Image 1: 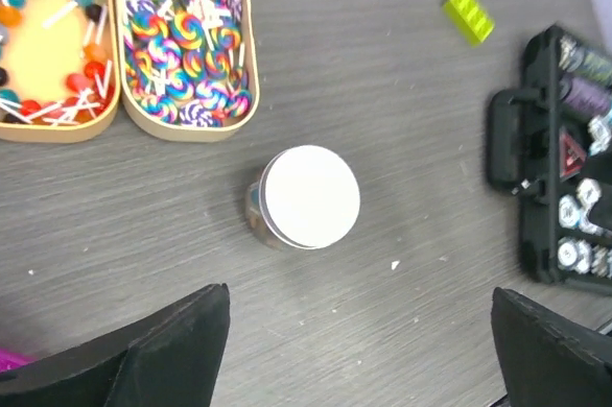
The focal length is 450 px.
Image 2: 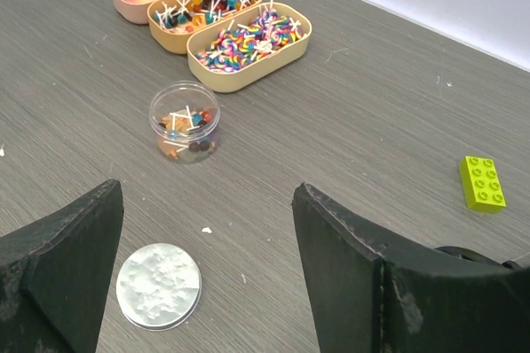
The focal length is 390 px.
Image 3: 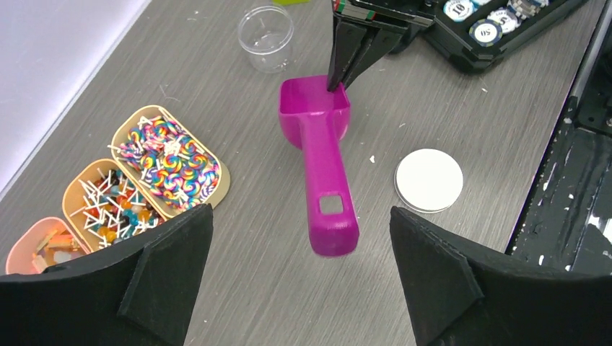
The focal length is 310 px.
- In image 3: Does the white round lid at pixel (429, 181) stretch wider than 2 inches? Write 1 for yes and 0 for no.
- 1
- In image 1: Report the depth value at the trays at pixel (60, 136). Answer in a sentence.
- I'd say 12.2 inches.
